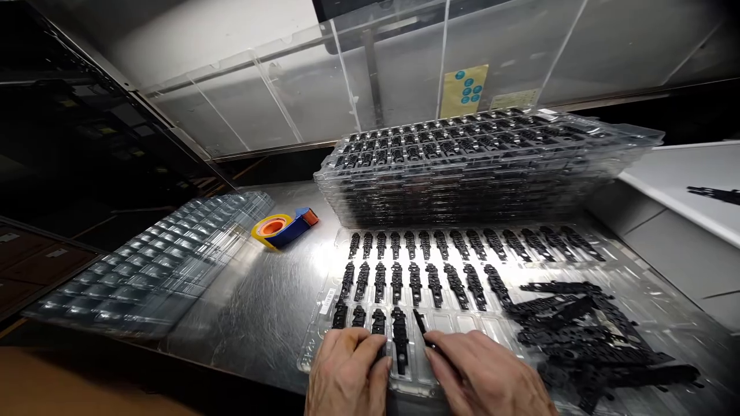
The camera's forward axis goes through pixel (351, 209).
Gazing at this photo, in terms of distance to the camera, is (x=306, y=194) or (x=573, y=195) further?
(x=306, y=194)

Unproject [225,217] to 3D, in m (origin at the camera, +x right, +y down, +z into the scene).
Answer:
(-0.364, 0.030, 0.525)

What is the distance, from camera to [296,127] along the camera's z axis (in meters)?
0.582

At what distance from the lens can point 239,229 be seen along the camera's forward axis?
1.672ft

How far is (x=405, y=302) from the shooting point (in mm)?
294

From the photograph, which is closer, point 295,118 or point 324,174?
point 324,174

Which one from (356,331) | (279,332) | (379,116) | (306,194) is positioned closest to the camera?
(356,331)

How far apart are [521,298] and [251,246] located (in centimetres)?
61.6

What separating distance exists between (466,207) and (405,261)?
19.3cm

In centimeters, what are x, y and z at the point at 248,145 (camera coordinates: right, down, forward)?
(-38.5, -32.0, 67.7)

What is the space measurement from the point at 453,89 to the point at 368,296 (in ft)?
2.083

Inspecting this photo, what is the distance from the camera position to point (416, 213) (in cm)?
41.2

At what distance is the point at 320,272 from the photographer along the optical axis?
38.0 centimetres

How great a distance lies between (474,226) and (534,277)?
137 mm

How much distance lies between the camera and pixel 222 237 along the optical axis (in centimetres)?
46.2

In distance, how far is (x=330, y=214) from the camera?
537 millimetres

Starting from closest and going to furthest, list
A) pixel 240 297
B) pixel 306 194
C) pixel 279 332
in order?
pixel 279 332
pixel 240 297
pixel 306 194

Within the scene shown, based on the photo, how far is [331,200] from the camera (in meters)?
0.424

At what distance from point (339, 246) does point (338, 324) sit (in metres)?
0.188

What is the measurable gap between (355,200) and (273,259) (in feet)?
0.912

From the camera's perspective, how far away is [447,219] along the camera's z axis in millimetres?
404

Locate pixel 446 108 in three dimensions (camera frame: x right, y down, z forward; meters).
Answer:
(0.250, -0.357, 0.481)
